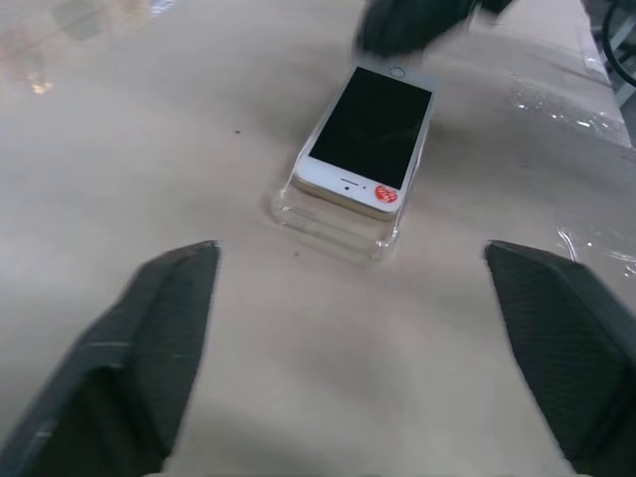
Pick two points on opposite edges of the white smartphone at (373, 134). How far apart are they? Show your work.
True size: about 5.5 cm
Endpoints: (323, 116), (419, 152)
Size in pixels = sqrt((419 - 323)^2 + (152 - 116)^2) = 103 px
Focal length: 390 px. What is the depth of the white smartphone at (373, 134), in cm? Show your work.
Distance = focal length * true size / size in pixels = 390 * 5.5 / 103 = 20.8 cm
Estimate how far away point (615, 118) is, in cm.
29.6
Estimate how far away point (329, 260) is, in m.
0.169
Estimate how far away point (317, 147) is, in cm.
19.8
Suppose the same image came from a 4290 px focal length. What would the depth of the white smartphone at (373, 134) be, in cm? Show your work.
Distance = focal length * true size / size in pixels = 4290 * 5.5 / 103 = 229.1 cm
